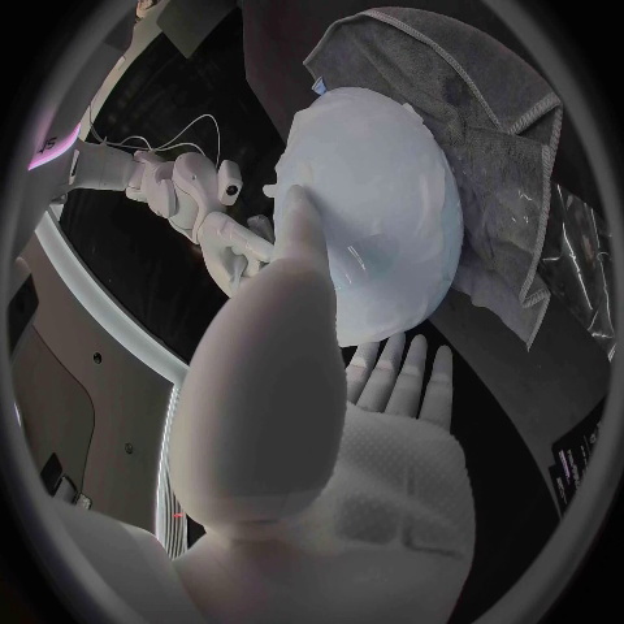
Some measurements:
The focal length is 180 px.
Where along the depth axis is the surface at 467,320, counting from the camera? The depth is 20.4 cm.
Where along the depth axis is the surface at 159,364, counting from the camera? The depth is 118.8 cm.
